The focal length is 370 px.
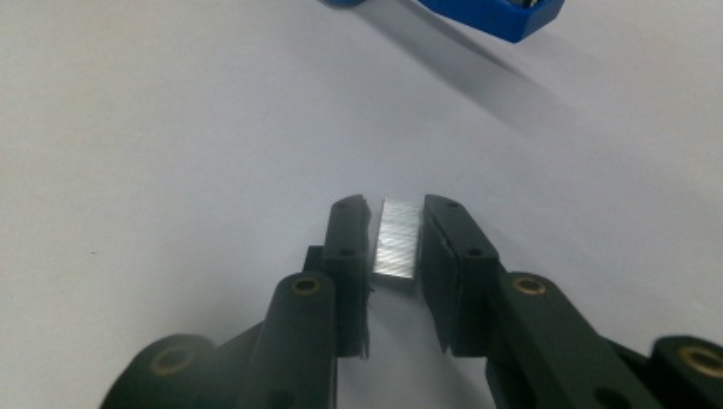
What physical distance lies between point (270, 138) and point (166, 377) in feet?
0.32

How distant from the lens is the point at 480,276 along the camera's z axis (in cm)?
6.8

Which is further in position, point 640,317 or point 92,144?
point 92,144

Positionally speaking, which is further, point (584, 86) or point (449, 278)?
point (584, 86)

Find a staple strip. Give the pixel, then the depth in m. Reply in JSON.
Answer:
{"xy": [398, 239], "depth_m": 0.094}

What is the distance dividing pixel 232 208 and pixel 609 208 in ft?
0.40

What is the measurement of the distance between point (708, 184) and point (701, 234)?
0.02 meters

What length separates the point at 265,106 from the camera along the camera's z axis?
14.4 cm

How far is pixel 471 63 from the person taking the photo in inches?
6.01

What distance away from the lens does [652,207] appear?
118 mm

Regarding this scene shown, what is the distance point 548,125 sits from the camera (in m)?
0.14

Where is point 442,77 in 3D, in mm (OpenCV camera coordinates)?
(33, -51, 149)

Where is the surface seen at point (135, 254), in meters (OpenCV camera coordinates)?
(-0.071, 0.016, 0.115)

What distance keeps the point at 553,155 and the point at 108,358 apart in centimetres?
15.1

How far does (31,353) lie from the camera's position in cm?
10.2

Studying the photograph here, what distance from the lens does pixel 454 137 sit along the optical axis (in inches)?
5.28

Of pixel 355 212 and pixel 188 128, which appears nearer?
pixel 355 212

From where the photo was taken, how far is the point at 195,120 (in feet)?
0.47
